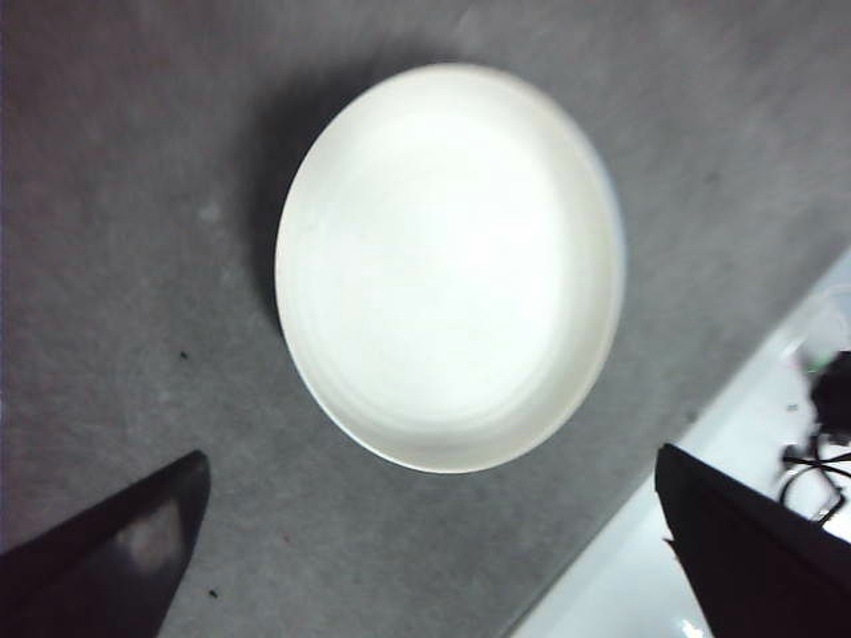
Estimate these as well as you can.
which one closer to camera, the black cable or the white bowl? the white bowl
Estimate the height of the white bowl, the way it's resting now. 2.9 centimetres
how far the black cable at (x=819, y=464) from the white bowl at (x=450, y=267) 34.1 centimetres
